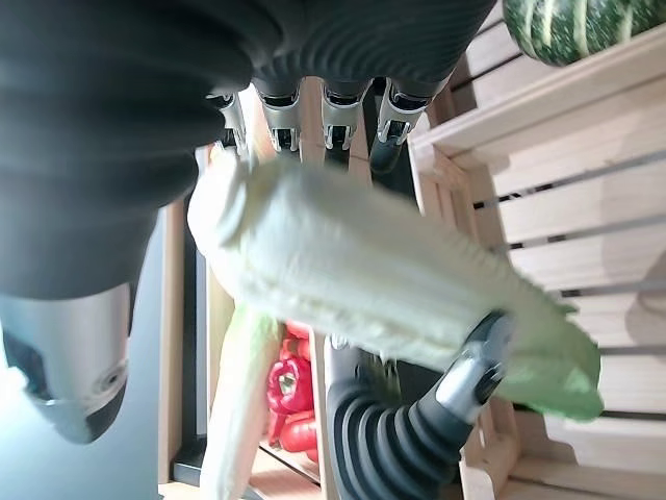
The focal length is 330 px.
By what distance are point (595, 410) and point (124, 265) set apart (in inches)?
13.24

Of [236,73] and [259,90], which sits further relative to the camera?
[259,90]

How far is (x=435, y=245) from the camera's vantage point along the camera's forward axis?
0.473 feet

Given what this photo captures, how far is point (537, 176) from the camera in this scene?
18.92 inches

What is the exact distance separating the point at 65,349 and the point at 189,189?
0.124 feet

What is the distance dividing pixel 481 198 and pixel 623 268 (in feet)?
0.654

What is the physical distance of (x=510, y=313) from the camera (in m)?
0.191

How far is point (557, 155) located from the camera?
1.529 ft

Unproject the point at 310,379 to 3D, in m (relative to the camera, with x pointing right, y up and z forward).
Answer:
(-0.010, -0.159, 0.464)

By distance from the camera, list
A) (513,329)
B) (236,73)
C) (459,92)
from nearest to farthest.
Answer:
(236,73), (513,329), (459,92)

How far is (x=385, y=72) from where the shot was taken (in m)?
0.090

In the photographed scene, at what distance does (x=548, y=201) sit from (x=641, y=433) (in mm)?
304

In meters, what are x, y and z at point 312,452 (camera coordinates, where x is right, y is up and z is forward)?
(-0.006, -0.245, 0.436)

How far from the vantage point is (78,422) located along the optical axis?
0.072 meters

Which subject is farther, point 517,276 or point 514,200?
point 514,200

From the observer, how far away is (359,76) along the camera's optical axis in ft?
0.296

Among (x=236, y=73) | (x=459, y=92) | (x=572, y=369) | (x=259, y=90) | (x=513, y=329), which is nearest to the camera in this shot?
(x=236, y=73)

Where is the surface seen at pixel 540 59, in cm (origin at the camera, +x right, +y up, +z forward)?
(26.9, 24.8, 40.1)

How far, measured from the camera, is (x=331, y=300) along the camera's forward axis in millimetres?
139

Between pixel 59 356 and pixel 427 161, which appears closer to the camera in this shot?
pixel 59 356

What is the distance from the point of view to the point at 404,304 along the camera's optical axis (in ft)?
0.513

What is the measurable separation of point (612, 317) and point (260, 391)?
1.551ft

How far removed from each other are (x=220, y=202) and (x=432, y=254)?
0.091m
